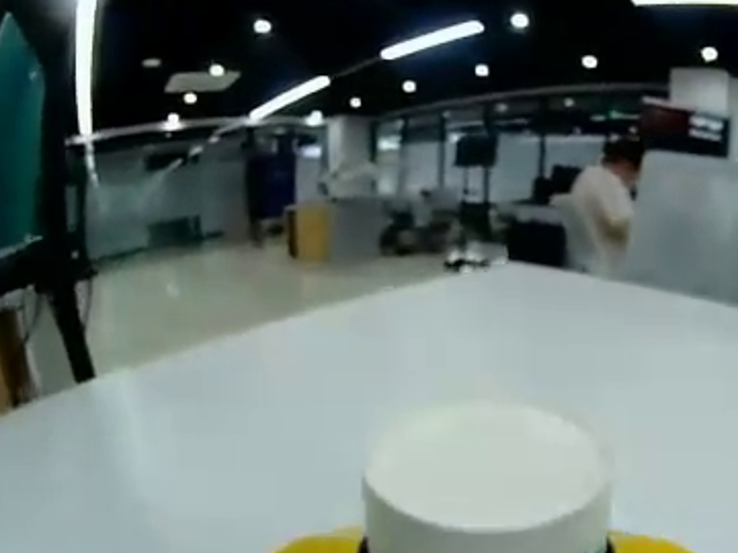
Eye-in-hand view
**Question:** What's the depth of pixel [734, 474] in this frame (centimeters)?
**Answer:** 17.3cm

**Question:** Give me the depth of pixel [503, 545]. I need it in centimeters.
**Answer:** 6.4cm

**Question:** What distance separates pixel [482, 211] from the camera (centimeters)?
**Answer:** 523.5cm

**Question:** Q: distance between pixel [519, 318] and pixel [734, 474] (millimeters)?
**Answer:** 338mm

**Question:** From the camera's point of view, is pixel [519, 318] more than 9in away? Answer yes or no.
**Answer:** Yes

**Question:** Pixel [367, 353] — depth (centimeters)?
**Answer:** 42.5cm

